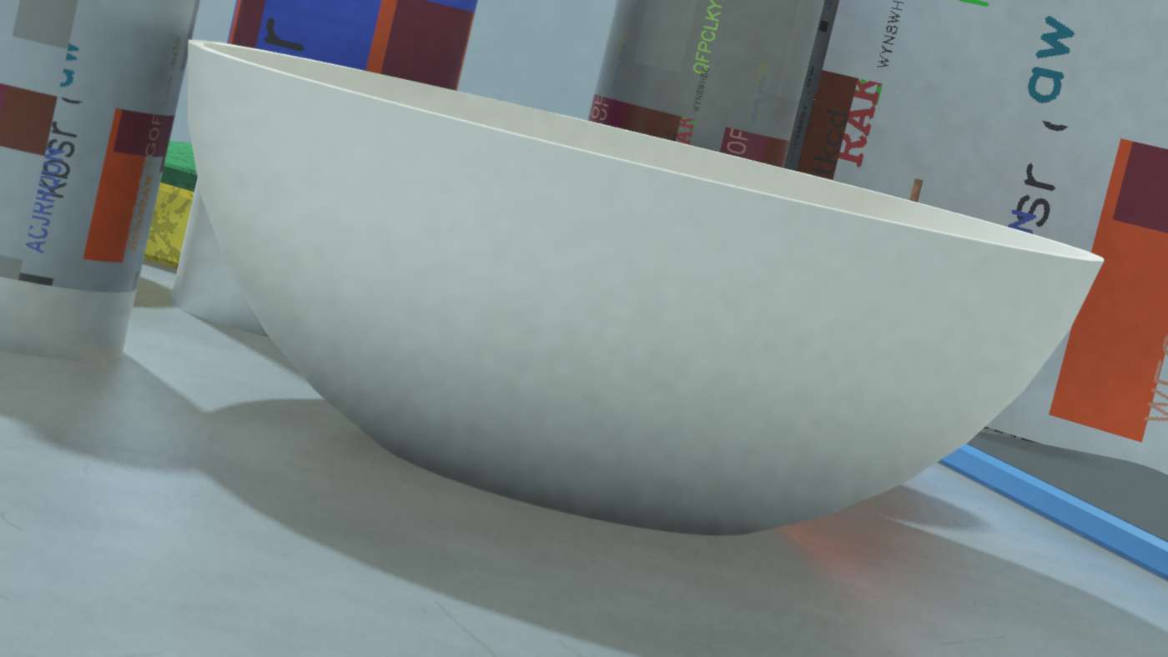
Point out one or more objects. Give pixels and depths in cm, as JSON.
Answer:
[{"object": "bowl", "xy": [610, 298], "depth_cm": 43.6}]

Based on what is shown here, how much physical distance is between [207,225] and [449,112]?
0.252 ft

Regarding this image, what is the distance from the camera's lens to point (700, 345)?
1.444 ft

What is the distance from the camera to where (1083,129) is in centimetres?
79.2

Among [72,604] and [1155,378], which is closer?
[72,604]

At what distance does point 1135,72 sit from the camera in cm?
78.3

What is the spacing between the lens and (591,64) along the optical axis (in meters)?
4.611

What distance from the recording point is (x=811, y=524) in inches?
21.36

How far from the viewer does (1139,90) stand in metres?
0.782

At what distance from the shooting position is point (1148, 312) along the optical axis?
30.62 inches

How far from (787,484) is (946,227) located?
12.7 centimetres

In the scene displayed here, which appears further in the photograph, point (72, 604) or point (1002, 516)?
point (1002, 516)

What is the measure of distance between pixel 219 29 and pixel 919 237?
395.6cm

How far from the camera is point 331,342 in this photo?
0.472 meters

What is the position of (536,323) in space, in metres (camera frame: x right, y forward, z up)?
(-0.008, 0.442, 0.001)

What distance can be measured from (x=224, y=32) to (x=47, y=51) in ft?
12.665

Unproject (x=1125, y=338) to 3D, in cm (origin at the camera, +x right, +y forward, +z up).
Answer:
(16.7, 78.1, -0.3)

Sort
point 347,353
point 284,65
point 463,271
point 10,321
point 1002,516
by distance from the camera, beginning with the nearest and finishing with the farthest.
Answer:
1. point 463,271
2. point 347,353
3. point 10,321
4. point 284,65
5. point 1002,516
